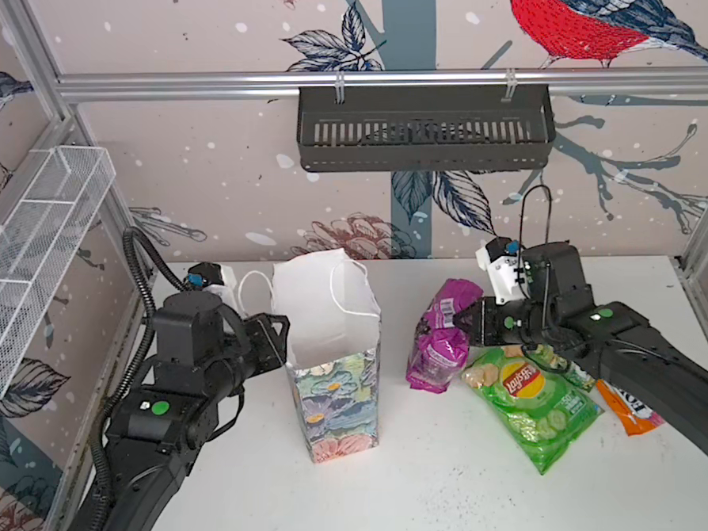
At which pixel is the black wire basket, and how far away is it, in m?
(372, 127), 1.080 m
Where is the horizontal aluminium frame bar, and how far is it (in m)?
(69, 78), 0.946 m
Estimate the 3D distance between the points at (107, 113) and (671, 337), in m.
1.116
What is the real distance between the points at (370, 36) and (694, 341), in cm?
82.4
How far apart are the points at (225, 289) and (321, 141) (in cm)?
37.5
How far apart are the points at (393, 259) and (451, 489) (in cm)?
53.3
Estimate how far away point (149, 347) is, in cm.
56.6
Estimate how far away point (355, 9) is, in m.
0.893
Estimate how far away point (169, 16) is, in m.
0.894
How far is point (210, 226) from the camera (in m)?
1.200
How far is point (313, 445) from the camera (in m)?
0.916
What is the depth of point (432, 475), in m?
0.929
